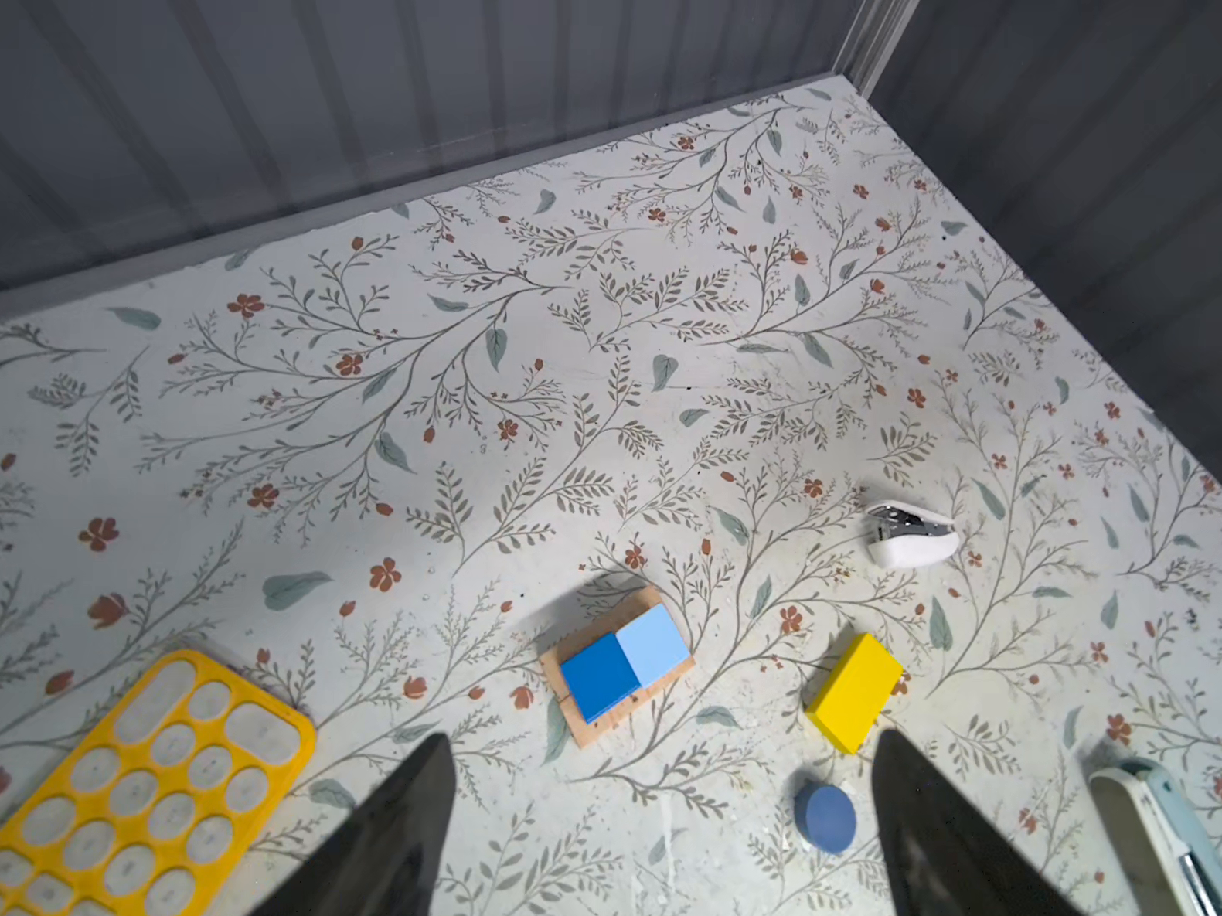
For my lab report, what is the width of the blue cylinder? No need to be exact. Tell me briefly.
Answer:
Maybe 3 centimeters.
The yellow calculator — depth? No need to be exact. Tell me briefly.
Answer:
Around 23 centimeters.
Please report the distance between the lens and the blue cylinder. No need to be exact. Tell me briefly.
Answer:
I'd say 28 centimeters.
